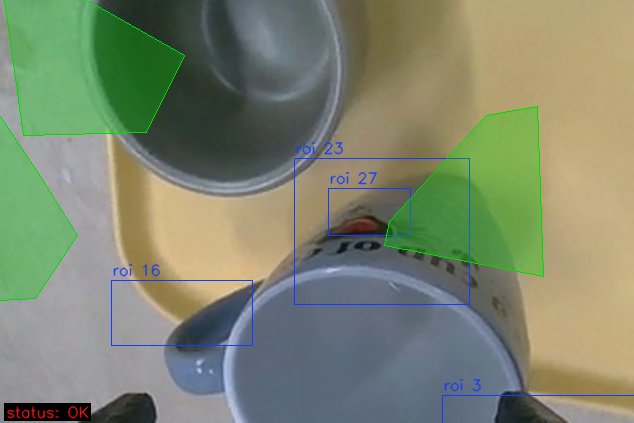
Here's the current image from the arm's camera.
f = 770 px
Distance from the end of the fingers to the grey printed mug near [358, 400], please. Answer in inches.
about 1.5 inches
